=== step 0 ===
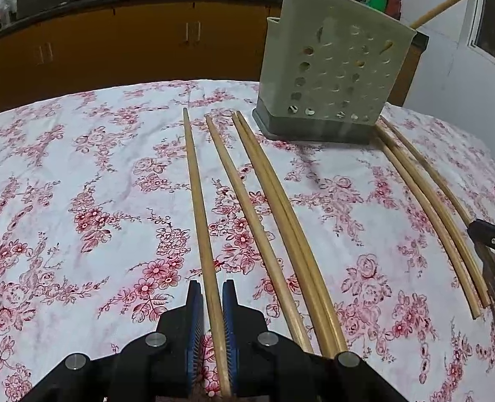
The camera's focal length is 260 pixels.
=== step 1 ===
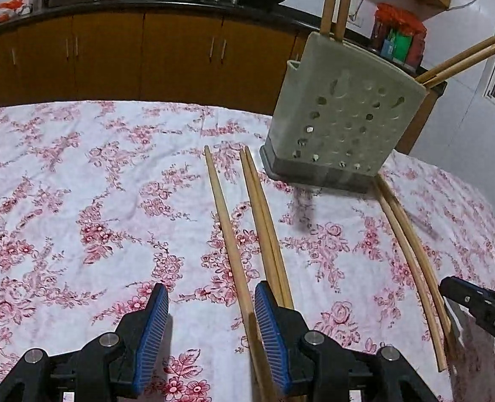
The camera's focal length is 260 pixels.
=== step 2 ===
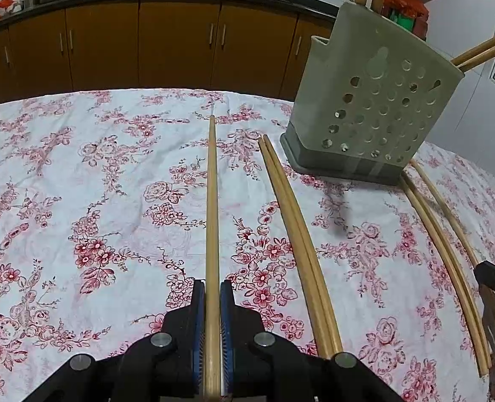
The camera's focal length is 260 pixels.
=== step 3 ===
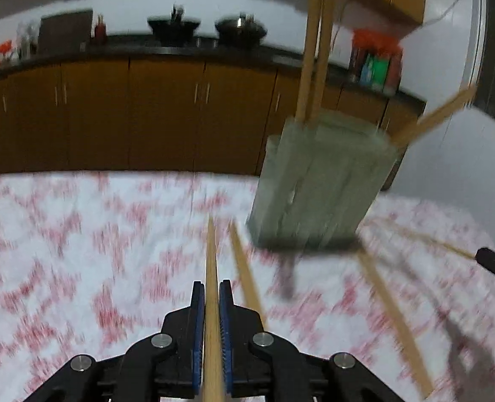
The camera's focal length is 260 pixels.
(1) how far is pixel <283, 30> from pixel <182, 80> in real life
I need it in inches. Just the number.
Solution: 38.6
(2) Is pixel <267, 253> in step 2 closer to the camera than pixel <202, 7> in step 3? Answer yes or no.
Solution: yes
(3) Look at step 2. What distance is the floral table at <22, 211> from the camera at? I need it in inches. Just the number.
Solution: 5.1
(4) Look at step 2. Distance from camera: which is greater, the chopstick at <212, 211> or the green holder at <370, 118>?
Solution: green holder
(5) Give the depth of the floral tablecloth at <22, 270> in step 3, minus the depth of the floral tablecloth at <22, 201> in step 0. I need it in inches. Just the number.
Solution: 1.4
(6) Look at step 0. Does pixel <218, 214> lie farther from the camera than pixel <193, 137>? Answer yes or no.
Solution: no
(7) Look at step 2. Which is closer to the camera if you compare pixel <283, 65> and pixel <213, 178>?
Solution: pixel <213, 178>
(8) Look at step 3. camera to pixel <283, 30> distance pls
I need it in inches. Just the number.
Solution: 63.9
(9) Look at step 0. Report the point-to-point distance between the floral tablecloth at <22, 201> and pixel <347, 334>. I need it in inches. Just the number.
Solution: 9.3
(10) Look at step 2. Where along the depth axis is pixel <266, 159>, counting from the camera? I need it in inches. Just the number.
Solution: 8.5
